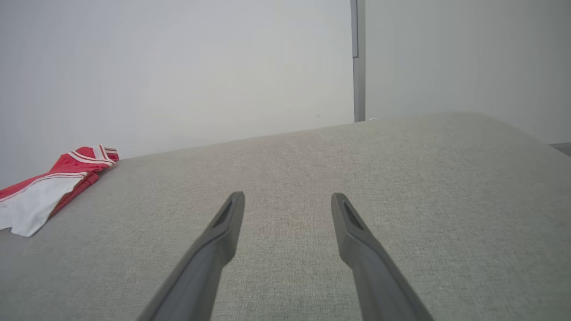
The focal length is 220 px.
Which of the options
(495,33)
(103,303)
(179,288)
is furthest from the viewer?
(495,33)

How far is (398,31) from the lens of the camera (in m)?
0.525

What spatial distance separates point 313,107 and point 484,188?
453 mm

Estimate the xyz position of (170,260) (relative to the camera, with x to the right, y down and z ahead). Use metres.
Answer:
(-0.115, 0.102, 0.222)

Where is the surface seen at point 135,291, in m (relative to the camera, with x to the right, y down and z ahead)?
(-0.138, 0.123, 0.201)

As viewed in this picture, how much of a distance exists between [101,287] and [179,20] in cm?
56.8

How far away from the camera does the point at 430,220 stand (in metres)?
0.206

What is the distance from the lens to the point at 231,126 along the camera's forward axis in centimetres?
65.8

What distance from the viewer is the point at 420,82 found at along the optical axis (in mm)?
583

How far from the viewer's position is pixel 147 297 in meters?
0.195

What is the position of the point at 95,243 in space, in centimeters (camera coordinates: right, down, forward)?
(-23.2, 10.3, 26.4)

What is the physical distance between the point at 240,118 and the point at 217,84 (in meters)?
0.109

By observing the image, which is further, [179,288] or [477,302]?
[477,302]

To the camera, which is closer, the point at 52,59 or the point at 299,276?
the point at 299,276

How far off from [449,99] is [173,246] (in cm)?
73.0

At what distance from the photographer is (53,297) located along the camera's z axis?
0.213 metres

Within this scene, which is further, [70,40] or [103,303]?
[70,40]

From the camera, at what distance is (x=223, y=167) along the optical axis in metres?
0.355

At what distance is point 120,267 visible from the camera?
22.7 cm

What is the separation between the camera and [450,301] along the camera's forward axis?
0.490ft

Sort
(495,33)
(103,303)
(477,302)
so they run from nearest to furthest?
(477,302), (103,303), (495,33)

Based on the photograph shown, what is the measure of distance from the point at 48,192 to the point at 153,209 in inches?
9.10

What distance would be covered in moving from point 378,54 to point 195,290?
636mm
